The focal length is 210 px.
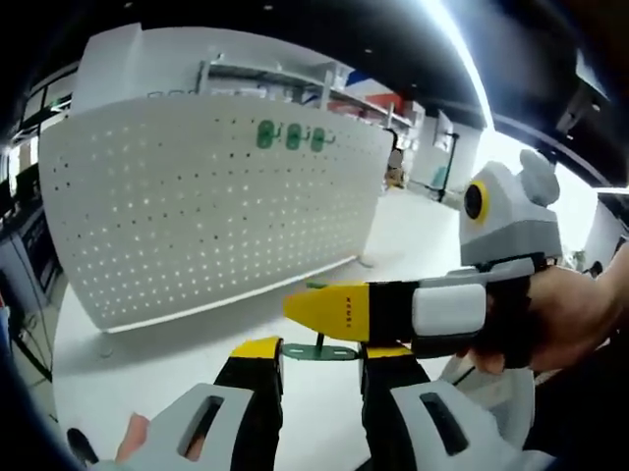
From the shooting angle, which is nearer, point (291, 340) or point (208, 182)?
point (208, 182)

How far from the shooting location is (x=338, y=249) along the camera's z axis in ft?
1.765

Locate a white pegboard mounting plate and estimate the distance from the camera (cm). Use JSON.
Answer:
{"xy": [216, 206], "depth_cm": 28.5}

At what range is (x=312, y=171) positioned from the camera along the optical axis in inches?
14.48

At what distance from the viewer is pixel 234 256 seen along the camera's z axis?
1.142 ft

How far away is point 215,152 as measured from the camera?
0.245m

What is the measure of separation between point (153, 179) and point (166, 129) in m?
0.067

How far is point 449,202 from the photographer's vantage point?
8.124 feet

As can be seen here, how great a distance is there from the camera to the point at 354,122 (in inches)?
14.63

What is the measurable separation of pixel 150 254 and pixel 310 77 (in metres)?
3.190

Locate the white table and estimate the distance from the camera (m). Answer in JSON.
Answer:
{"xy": [197, 363], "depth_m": 0.250}

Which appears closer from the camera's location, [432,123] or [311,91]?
[311,91]

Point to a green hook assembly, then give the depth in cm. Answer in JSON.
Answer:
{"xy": [319, 350], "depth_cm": 10.1}

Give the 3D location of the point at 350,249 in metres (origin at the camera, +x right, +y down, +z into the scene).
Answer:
(0.091, 0.028, 0.576)

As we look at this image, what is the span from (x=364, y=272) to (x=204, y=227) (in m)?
0.418

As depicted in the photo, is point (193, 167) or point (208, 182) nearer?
point (193, 167)

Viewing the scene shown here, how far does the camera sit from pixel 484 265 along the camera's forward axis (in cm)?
10.1

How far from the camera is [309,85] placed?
2.242 meters

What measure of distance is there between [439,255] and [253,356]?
32.34 inches

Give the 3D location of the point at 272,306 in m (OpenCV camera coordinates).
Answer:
(-0.090, 0.135, 0.400)
